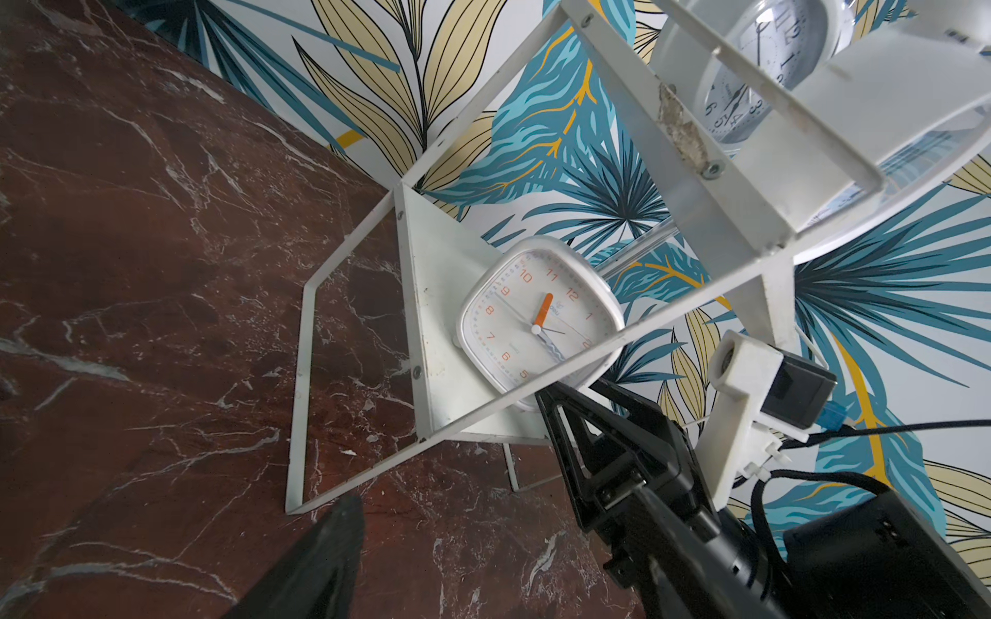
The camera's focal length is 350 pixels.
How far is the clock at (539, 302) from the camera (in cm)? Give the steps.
True size ≈ 9.6 cm
Edges: (460, 346), (595, 272)
Size in pixels = sqrt((595 - 460)^2 + (346 - 272)^2) = 154 px
Depth = focal length * true size / size in pixels = 350 * 9.6 / 154 = 21.8 cm
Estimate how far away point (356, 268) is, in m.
0.438
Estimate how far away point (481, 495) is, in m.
0.413
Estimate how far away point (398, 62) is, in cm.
48.0
